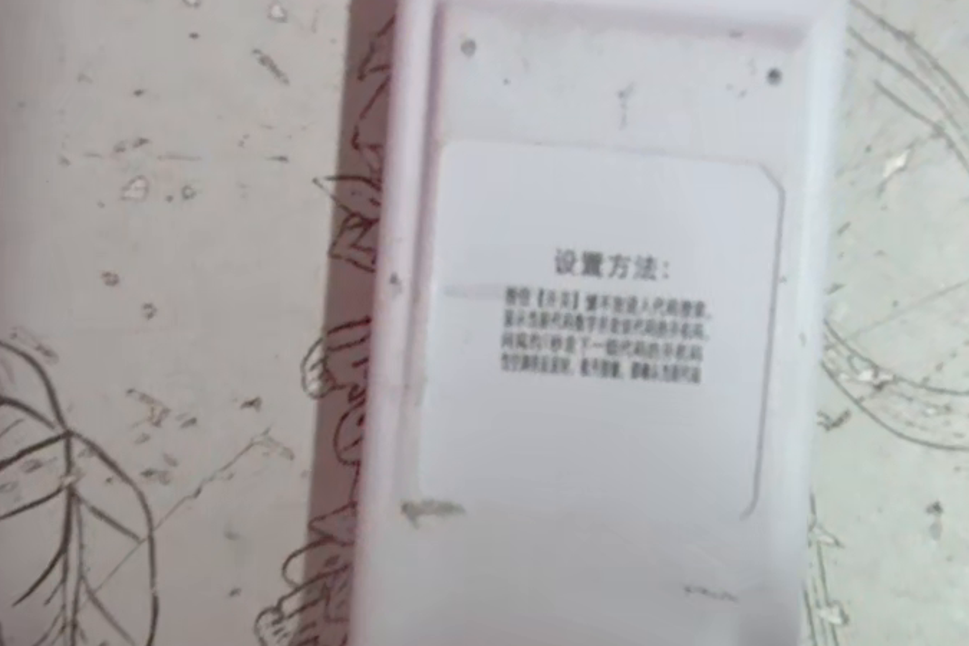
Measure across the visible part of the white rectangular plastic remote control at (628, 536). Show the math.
Actual span: about 5.4 cm
Opposite edges: (359, 517), (805, 550)
Apparent span = sqrt((805 - 359)^2 + (550 - 517)^2) = 447 px
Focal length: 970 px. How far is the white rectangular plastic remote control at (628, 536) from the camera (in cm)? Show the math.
Depth = focal length * actual span / apparent span = 970 * 5.4 / 447 = 11.7 cm
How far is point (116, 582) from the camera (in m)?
0.131
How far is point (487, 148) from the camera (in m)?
0.114
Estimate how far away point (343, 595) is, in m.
0.132
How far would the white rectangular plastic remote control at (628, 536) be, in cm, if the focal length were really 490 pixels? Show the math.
Depth = focal length * actual span / apparent span = 490 * 5.4 / 447 = 5.9 cm
